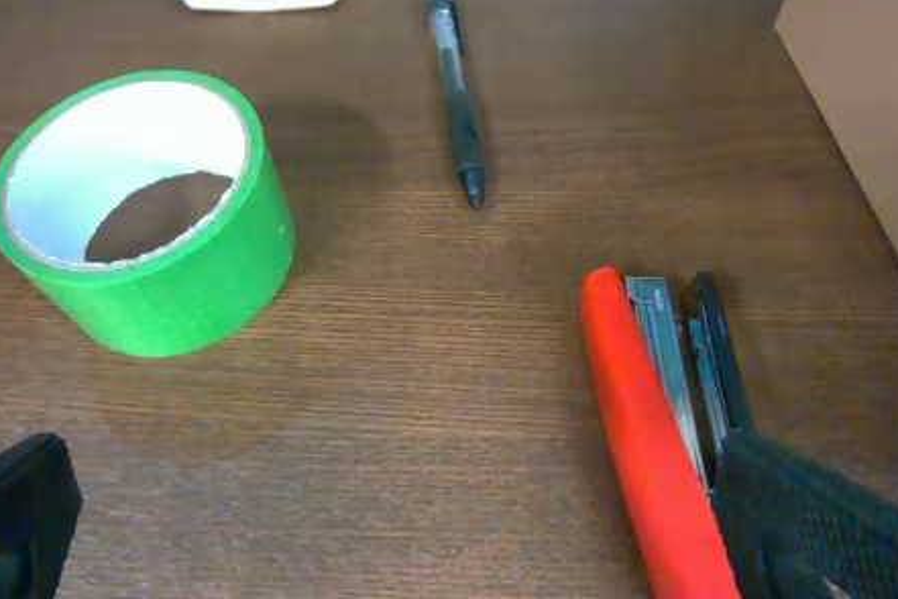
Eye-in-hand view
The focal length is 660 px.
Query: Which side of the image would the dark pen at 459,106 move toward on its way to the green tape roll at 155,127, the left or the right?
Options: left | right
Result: left
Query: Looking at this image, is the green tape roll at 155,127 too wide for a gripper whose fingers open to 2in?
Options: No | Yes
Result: Yes
